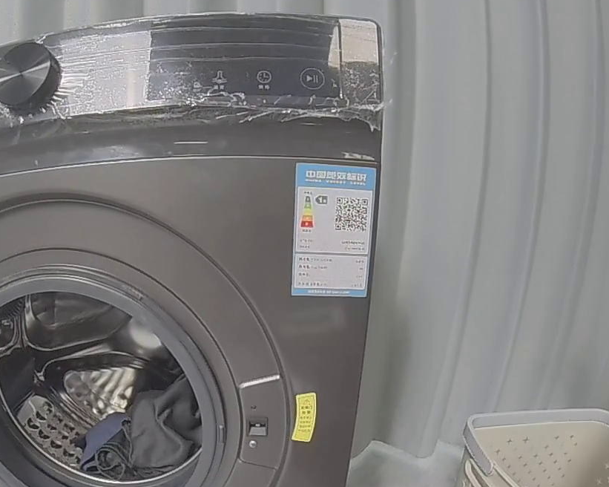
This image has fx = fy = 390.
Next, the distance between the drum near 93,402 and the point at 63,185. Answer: 525 mm
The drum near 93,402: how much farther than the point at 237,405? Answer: 284 mm
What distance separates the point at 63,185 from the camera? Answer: 296 mm
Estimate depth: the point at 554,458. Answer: 630 mm
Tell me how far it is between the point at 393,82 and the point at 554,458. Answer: 854 mm
